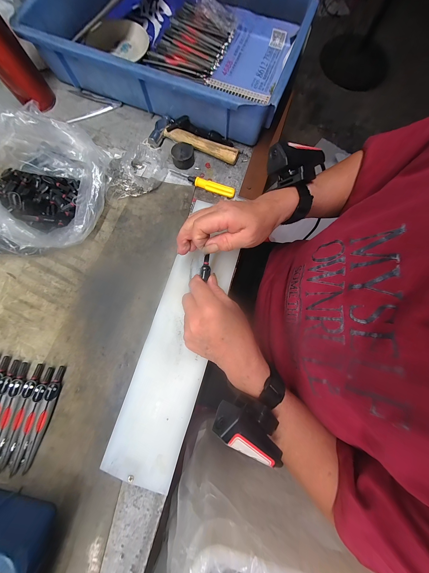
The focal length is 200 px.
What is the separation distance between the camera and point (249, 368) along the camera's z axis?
0.691ft

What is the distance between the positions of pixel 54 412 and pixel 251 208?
0.373 metres

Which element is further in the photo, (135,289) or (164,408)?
(135,289)

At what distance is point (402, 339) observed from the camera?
0.486 feet

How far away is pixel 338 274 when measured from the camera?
8.18 inches

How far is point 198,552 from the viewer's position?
0.176 m

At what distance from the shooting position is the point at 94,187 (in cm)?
29.8

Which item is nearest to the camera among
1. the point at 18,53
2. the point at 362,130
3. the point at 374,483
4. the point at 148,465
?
the point at 374,483

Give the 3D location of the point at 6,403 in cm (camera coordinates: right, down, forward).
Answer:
(-27.8, 15.6, 26.8)

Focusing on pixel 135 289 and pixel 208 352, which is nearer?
pixel 208 352

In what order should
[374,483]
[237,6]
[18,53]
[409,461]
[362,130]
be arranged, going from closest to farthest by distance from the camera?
1. [409,461]
2. [374,483]
3. [18,53]
4. [237,6]
5. [362,130]

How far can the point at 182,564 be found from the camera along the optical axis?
0.177 meters

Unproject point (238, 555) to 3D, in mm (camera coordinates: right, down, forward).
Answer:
(20, 235, 177)

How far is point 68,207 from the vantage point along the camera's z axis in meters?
0.314

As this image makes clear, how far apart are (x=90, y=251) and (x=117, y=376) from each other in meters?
0.198

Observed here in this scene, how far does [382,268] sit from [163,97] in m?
0.411

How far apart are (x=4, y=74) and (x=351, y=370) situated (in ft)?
2.072

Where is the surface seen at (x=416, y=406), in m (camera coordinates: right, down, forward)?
(0.138, 0.082, 0.137)

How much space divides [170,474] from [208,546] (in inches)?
3.68

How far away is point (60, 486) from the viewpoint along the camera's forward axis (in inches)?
10.28

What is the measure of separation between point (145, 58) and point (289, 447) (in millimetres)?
657

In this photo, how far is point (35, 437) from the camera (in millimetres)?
263
